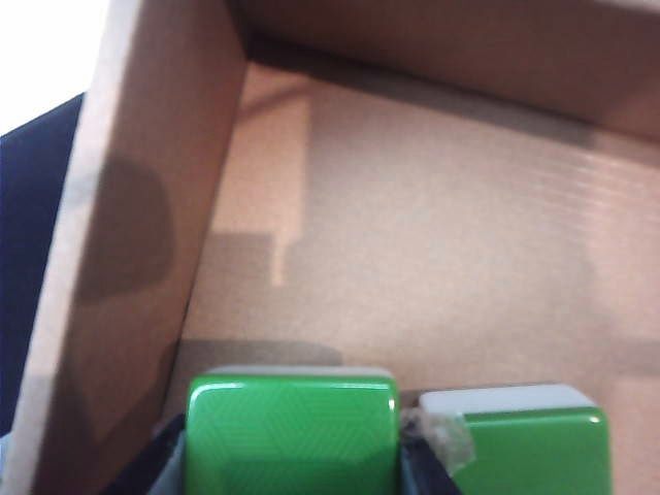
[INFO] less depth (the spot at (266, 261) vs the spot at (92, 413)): The spot at (92, 413)
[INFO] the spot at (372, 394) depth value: 9 cm
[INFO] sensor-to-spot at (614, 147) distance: 13 cm
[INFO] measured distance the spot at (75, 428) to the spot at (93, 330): 2 cm
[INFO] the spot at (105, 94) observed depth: 7 cm
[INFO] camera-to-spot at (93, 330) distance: 9 cm
